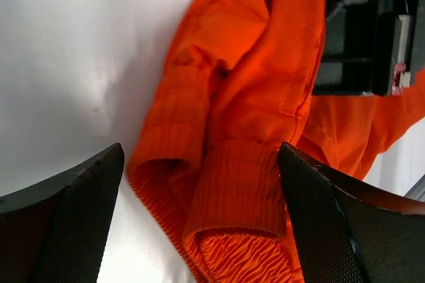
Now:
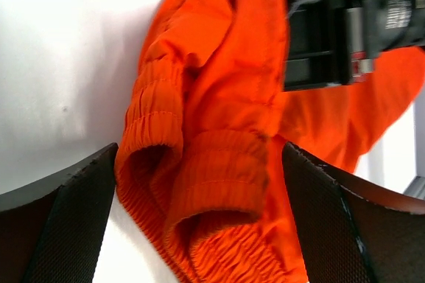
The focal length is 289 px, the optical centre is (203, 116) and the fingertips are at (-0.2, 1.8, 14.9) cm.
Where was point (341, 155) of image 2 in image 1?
[361, 154]
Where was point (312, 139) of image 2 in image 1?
[336, 139]
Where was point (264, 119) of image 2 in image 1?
[287, 131]
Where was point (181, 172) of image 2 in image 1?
[200, 178]
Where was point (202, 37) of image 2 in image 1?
[233, 41]
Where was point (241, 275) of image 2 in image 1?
[250, 271]
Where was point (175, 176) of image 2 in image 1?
[197, 180]
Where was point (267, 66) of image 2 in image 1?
[298, 74]
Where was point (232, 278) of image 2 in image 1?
[241, 273]
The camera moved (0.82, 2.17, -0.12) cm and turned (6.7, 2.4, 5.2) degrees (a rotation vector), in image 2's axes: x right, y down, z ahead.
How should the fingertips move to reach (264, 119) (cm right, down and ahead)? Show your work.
Same point in image 1: (287, 131)
Lens distortion: small
With the camera's turn undone = (287, 131) rotated by (-6.7, -2.4, -5.2) degrees = (277, 158)
Parallax in y = 158 - 119 = 39 px
Pixels from centre = 158 - 116 = 42 px
Depth = (focal length * move down - pixels from centre * move ahead) / parallax = (289 * 2.17 - 42 * (-0.12)) / 39 = (627.13 - (-5.04)) / 39 = 632.17 / 39 = 16.2 cm
Right of the camera = (x - centre x) * depth / focal length = (264 - 203) * 16.2 / 289 = 3.4 cm
Down from the camera = (y - centre y) * depth / focal length = (119 - 116) * 16.2 / 289 = 0.2 cm
From the fingertips = (right, down, depth) - fingertips = (3.4, 0.2, 16.2) - (-0.2, 1.8, 14.9) = (3.6, -1.6, 1.3) cm
If I closed now, would that point be between the fingertips? no
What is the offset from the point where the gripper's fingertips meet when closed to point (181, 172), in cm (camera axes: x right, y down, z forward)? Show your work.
Same point in image 1: (200, 178)
Lens distortion: small
With the camera's turn undone = (200, 178) rotated by (-6.7, -2.4, -5.2) degrees = (195, 215)
Parallax in y = 215 - 172 = 43 px
Pixels from centre = 215 - 116 = 99 px
Depth = (focal length * move down - pixels from centre * move ahead) / parallax = (289 * 2.17 - 99 * (-0.12)) / 43 = (627.13 - (-11.88)) / 43 = 639.01 / 43 = 14.9 cm
Right of the camera = (x - centre x) * depth / focal length = (181 - 203) * 14.9 / 289 = -1.1 cm
Down from the camera = (y - centre y) * depth / focal length = (172 - 116) * 14.9 / 289 = 2.9 cm
From the fingertips = (right, down, depth) - fingertips = (-1.1, 2.9, 14.9) - (-0.2, 1.8, 14.9) = (-0.9, 1.1, 0.0) cm
If I closed now, would that point be between the fingertips? yes
